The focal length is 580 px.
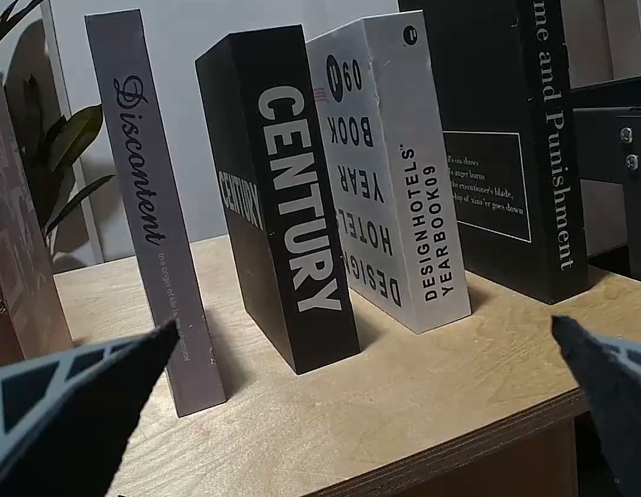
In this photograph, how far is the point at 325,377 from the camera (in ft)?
1.229

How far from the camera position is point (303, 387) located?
36.8 centimetres

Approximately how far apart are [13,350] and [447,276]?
0.902 ft

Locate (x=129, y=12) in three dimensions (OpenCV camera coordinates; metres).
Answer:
(-0.108, -0.129, 0.308)

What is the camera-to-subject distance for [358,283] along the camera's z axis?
19.30 inches

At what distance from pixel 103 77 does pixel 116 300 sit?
36.3 centimetres

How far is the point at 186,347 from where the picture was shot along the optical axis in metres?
0.355

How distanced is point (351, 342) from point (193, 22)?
5.327 feet

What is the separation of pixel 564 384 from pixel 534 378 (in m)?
0.018

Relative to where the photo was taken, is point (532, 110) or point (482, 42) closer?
point (532, 110)

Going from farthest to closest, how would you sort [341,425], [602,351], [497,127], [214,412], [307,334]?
[497,127] → [307,334] → [214,412] → [341,425] → [602,351]

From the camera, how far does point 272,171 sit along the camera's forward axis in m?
0.357

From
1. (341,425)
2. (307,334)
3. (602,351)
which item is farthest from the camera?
(307,334)

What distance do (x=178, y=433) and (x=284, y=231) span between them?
13.4cm

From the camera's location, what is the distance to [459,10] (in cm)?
42.0

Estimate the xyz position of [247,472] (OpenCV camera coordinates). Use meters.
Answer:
(-0.037, 0.112, 0.295)

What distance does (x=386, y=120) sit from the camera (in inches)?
14.69

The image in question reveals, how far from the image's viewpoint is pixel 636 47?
6.790 feet

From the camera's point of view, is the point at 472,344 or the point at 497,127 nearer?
the point at 472,344

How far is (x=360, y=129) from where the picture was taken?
1.331 ft

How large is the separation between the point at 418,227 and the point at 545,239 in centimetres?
9.3

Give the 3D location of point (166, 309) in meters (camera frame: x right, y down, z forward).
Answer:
(-0.092, 0.036, 0.347)

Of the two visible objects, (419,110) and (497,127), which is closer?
(419,110)
